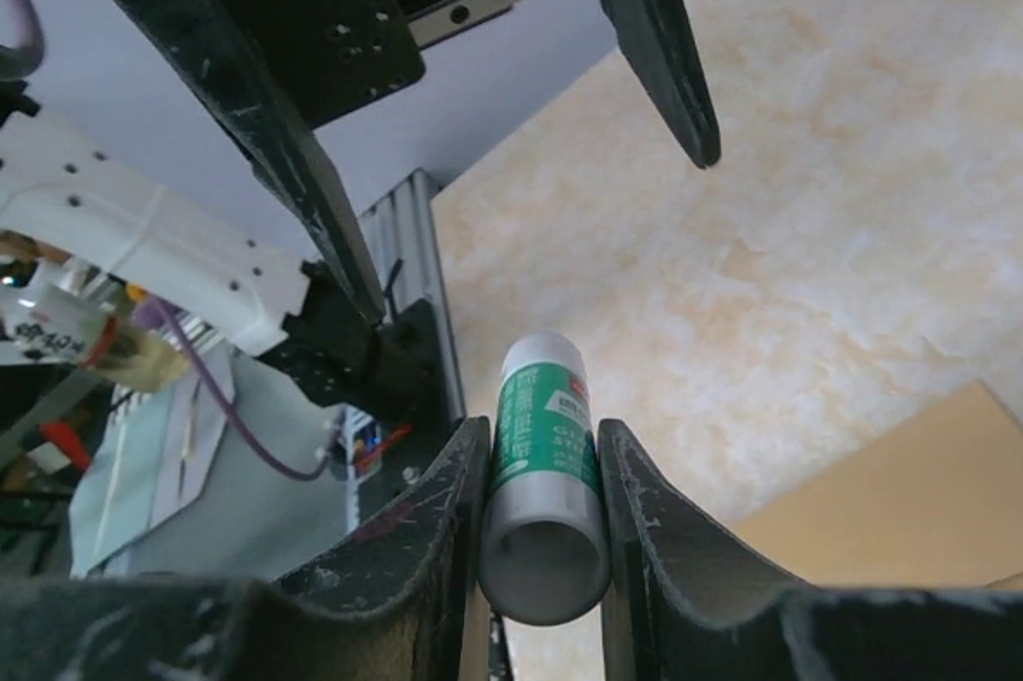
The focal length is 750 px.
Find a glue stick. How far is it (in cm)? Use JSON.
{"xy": [537, 495], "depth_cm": 10.1}
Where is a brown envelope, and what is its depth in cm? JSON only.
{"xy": [944, 509], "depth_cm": 35.4}
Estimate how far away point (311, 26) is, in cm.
20.2
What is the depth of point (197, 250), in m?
0.477
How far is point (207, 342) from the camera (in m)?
0.947
